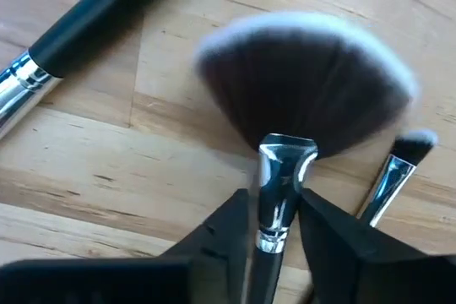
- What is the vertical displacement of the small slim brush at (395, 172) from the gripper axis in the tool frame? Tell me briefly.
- A correction of 1.7 centimeters up.
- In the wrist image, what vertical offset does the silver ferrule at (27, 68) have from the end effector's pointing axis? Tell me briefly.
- Go 5.1 centimeters up.
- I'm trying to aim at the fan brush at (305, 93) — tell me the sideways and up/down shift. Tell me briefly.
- That's 0.5 centimeters to the right and 4.4 centimeters up.
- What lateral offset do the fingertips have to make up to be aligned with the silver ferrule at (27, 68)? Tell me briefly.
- Probably 7.6 centimeters to the left.
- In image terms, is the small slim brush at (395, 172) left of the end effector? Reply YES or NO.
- NO
